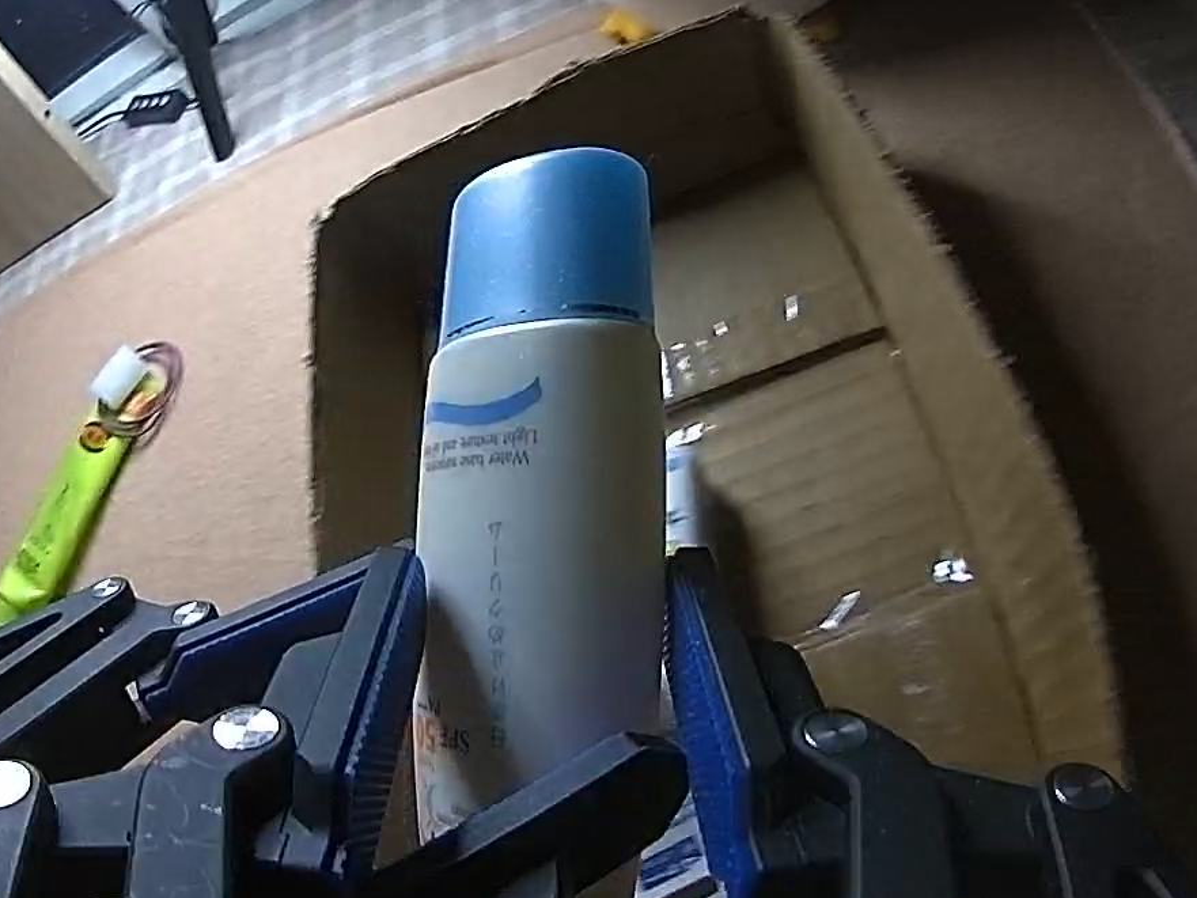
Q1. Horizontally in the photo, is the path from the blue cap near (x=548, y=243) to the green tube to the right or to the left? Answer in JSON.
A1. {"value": "left"}

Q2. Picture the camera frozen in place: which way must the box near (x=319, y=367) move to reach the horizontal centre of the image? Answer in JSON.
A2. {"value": "right"}

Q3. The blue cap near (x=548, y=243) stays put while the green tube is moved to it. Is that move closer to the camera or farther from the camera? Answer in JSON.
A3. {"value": "closer"}

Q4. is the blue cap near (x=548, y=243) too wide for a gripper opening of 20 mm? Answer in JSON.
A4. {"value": true}

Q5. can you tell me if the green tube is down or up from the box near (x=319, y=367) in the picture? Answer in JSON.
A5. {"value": "down"}

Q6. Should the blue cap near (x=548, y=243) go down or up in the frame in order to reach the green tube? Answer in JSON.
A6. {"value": "down"}

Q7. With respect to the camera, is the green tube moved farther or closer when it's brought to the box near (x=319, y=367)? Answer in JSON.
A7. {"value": "closer"}

